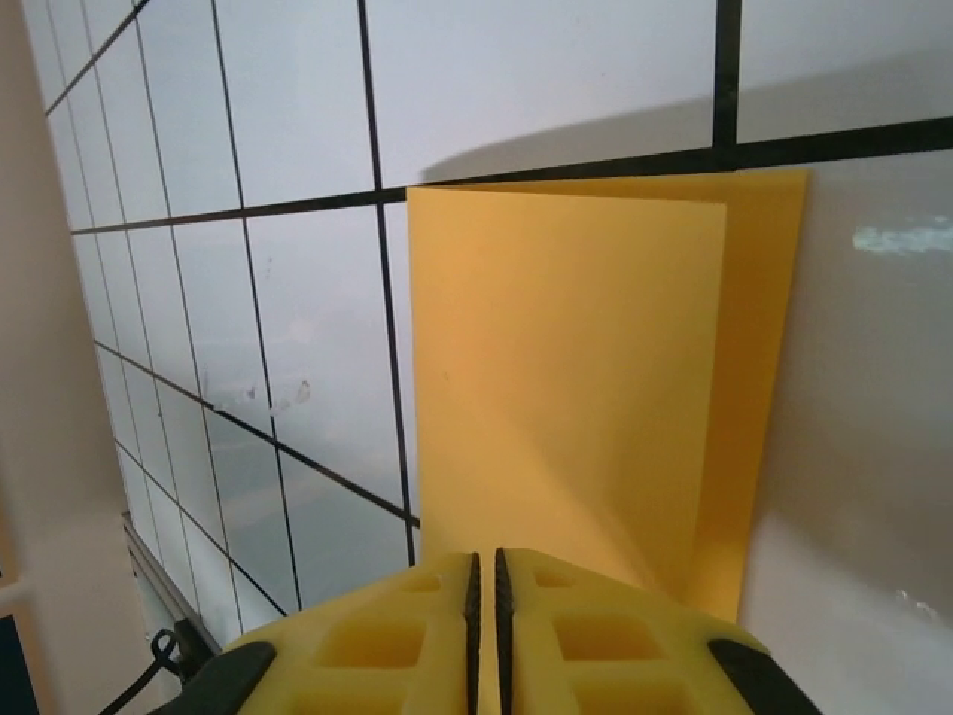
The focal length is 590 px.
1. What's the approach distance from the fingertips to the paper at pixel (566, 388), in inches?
1.0 in
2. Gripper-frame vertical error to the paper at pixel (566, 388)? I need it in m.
0.020 m up
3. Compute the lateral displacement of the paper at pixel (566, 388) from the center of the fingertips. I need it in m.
0.014 m right
